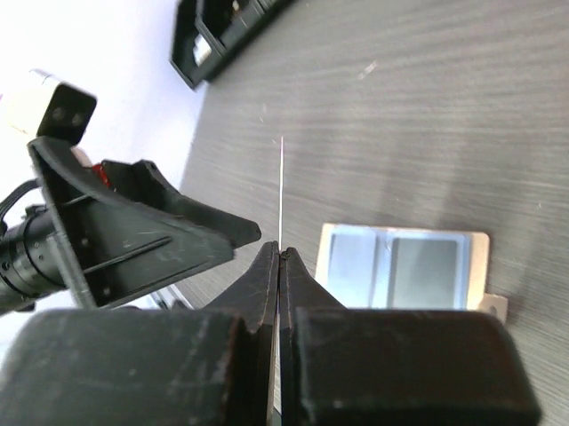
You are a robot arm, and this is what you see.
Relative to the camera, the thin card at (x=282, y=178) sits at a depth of 43.1cm.
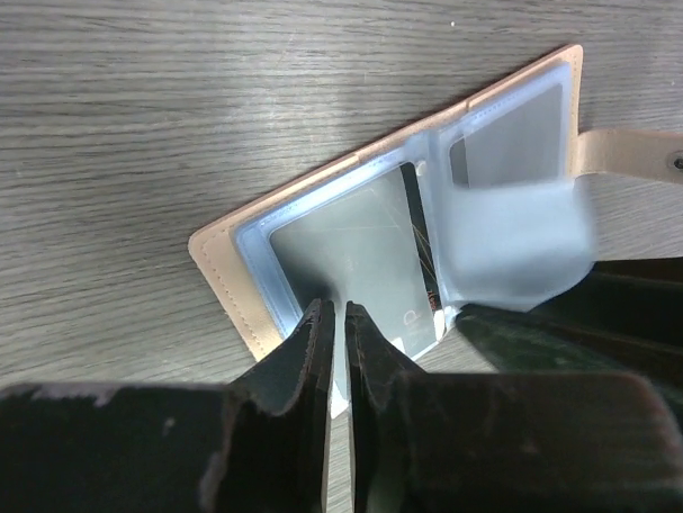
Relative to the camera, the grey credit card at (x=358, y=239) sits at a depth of 15.3cm.
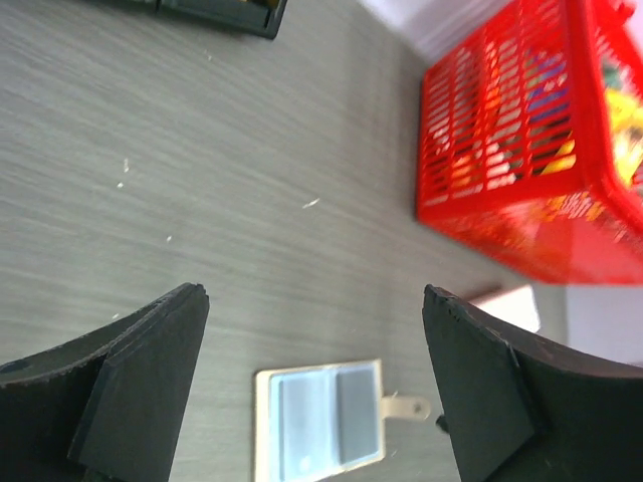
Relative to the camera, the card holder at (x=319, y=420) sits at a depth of 38.2cm.
